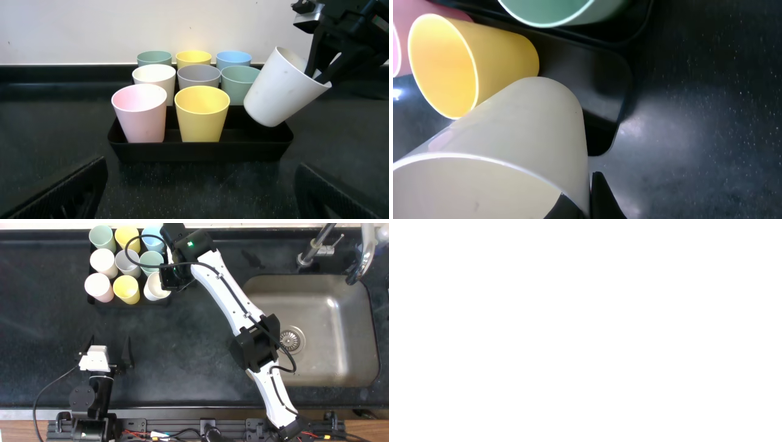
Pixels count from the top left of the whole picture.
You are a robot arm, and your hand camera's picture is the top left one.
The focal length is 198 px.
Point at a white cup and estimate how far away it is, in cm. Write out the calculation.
Position in the image: (284, 88)
Edge pixels: (257, 75), (304, 106)
Apparent size = √((304 - 257)² + (106 - 75)²) = 56 px
Physical size ≈ 6.2 cm
Distance = focal length × physical size / apparent size = 198 × 6.2 / 56 = 21.9 cm
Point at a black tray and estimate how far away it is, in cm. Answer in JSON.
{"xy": [200, 149], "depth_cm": 27.0}
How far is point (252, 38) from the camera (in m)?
0.459
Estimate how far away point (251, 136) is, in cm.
33.6
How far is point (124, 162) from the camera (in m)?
0.288
